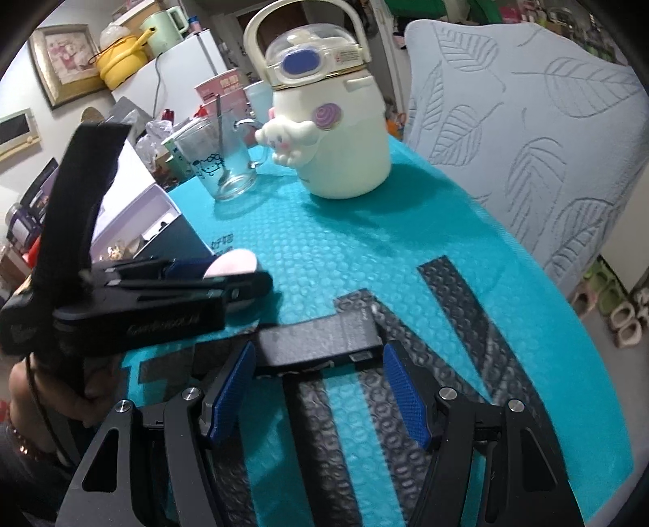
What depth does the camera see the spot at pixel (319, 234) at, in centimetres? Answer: 21.0
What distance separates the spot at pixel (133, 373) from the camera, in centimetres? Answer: 17.2
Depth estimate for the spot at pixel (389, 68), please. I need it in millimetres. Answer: 1343
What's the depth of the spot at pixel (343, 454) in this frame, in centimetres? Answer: 10.4
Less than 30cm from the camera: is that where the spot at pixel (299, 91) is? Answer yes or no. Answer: Yes
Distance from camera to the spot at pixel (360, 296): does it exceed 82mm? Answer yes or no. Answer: Yes
